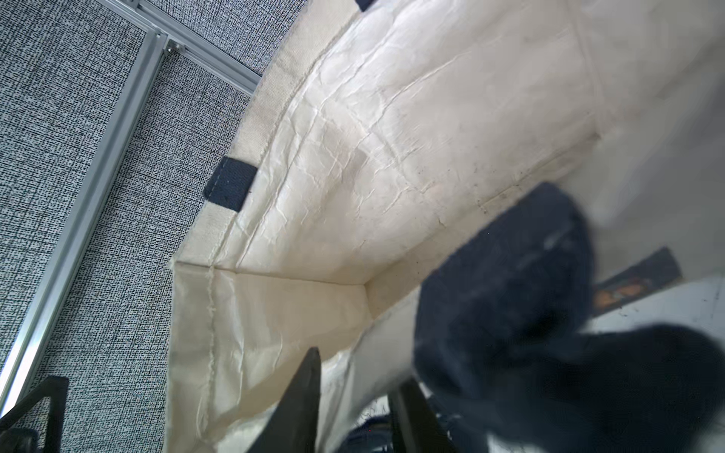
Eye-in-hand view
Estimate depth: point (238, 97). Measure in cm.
58.2 centimetres
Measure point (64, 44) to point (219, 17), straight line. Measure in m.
0.254 metres
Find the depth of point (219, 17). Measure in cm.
47.9 centimetres
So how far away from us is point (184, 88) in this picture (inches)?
20.5 inches
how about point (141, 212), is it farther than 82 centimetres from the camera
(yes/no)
No
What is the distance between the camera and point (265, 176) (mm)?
165 millimetres
